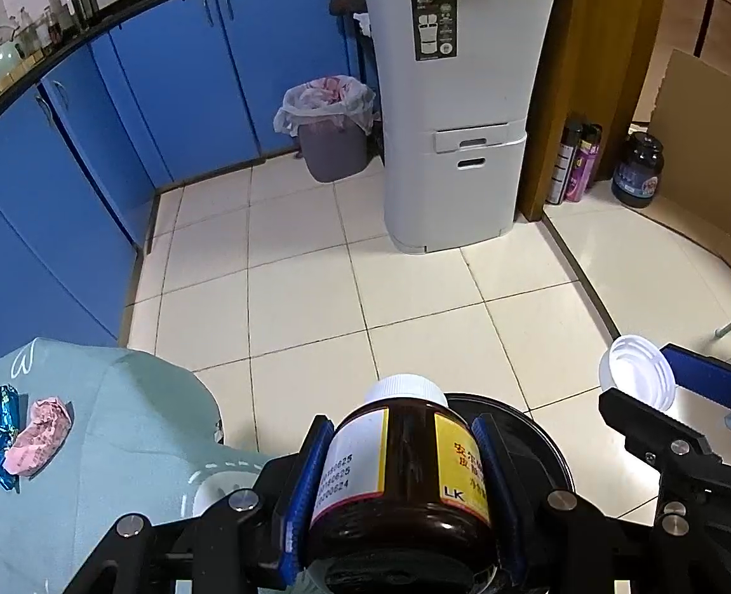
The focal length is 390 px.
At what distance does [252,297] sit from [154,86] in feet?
2.752

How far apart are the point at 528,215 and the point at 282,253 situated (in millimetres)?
726

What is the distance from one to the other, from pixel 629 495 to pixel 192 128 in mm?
1679

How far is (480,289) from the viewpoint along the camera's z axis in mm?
961

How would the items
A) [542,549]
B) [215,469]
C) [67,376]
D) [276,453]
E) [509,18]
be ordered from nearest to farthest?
[542,549]
[215,469]
[67,376]
[509,18]
[276,453]

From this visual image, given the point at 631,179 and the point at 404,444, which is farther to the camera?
the point at 631,179

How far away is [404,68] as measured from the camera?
64.6 centimetres

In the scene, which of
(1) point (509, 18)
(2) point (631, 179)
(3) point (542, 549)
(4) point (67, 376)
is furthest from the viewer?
(2) point (631, 179)

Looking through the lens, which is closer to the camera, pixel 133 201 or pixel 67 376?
pixel 67 376

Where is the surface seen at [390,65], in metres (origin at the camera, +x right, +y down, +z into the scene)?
(0.039, -0.446, 0.660)

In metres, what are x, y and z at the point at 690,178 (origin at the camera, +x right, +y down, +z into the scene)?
(1.050, -0.431, 0.920)

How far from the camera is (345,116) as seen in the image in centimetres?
109.9

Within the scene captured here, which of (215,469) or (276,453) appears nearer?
(215,469)

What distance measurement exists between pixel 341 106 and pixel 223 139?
500 mm

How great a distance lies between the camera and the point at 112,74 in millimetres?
956

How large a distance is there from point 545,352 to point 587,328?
14.0cm

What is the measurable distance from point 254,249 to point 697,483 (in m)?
1.172

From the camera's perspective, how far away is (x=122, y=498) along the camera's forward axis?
18.1cm

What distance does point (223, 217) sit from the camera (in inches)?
49.76

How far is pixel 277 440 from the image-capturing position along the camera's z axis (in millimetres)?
791

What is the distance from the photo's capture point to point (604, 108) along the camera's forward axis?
846 mm

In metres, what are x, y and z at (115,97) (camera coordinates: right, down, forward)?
(-0.873, -0.708, 1.027)

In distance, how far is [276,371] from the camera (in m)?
0.892
